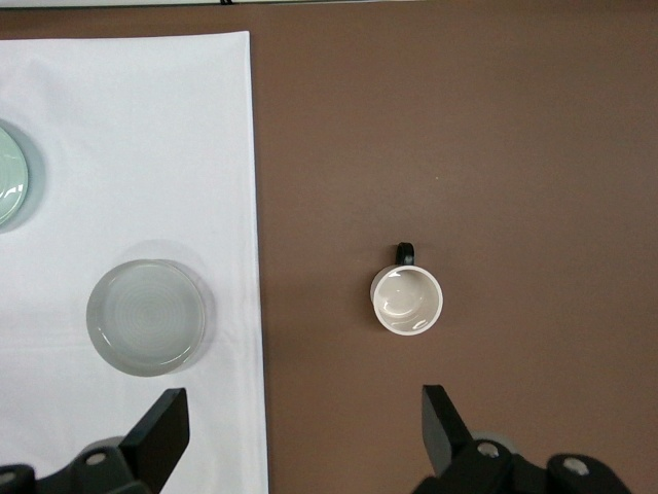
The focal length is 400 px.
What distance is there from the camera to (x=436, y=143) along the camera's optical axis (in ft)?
2.03

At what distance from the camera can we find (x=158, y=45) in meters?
0.62

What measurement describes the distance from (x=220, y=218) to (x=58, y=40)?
377 millimetres

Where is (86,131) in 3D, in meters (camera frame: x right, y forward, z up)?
(-0.386, 0.622, 0.185)

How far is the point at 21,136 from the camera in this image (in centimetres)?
62.3

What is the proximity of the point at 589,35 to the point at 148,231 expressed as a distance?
75.2 centimetres

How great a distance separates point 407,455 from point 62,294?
611 mm

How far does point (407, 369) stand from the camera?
2.073 feet

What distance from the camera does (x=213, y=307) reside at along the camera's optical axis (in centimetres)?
63.0

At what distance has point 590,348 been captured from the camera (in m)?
0.63

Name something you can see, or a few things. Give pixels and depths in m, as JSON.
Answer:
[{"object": "gray plate", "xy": [147, 316], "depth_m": 0.626}, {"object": "mug", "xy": [408, 298], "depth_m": 0.620}]

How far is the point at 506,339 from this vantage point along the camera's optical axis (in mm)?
628

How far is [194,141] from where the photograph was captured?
0.62 metres

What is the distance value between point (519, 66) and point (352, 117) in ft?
0.89

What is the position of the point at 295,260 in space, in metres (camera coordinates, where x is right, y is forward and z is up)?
(-0.057, 0.626, -0.019)
